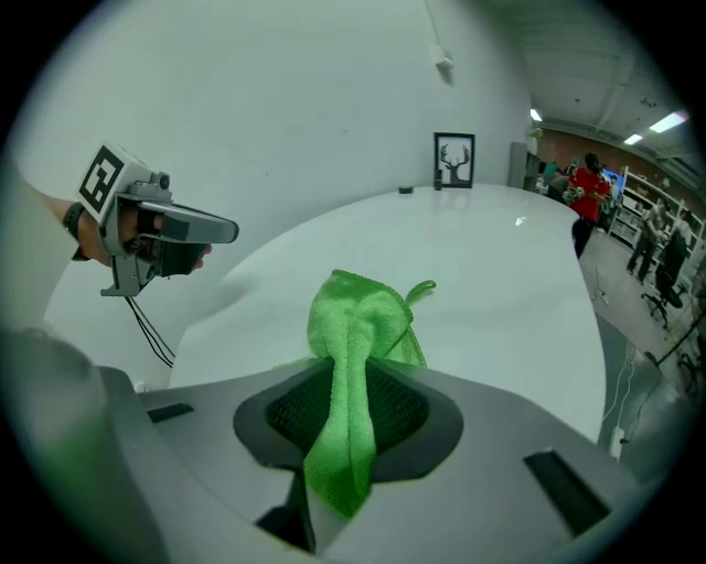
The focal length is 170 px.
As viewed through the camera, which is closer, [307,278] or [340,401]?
[340,401]

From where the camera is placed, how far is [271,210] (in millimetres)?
414

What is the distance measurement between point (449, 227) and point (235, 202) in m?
0.501

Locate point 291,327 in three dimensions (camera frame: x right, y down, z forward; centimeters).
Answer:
(-6.3, 4.9, 16.2)

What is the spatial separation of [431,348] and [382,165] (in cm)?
58.2

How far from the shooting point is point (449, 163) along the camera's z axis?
48.7cm

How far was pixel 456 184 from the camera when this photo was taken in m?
0.526

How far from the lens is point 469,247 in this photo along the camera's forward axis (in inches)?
8.69

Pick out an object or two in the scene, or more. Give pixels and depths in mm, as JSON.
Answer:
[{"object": "green cloth", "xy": [355, 314], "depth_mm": 119}]

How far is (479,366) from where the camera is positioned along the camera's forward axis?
100mm

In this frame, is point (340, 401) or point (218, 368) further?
point (218, 368)

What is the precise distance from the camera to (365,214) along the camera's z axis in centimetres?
39.6

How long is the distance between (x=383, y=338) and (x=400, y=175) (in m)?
0.628

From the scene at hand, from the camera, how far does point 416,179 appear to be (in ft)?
1.908

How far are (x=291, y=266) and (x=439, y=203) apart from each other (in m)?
0.407

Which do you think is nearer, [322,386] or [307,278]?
[322,386]

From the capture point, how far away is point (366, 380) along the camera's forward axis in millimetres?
101

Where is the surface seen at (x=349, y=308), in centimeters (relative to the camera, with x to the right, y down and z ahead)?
(-0.3, 2.1, 12.2)
